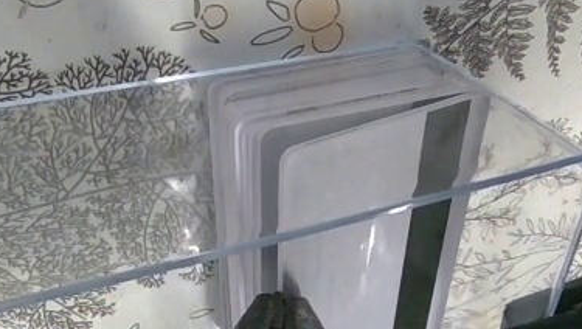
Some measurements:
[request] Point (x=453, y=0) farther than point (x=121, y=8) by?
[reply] 31 millimetres
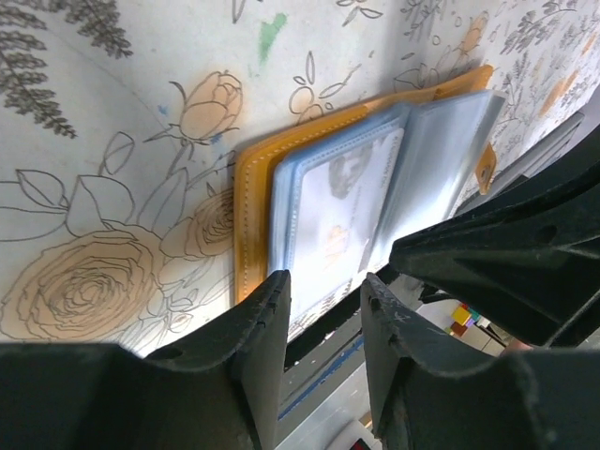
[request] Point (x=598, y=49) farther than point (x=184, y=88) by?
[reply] 297 millimetres
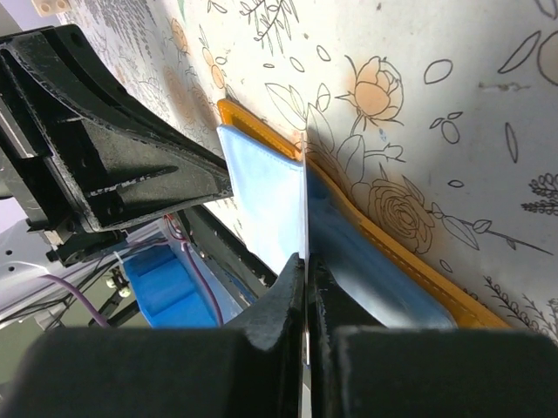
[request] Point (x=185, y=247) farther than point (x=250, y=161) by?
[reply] 433 millimetres
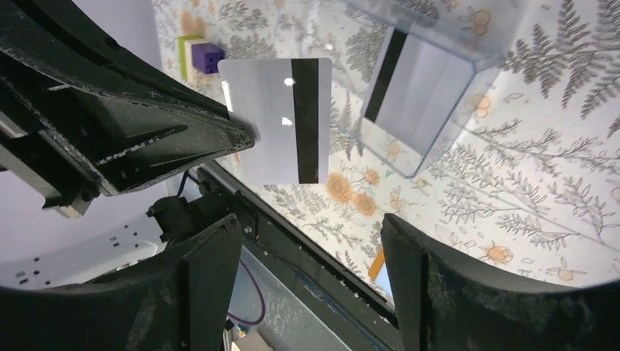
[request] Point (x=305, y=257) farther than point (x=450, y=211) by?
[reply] 205 millimetres
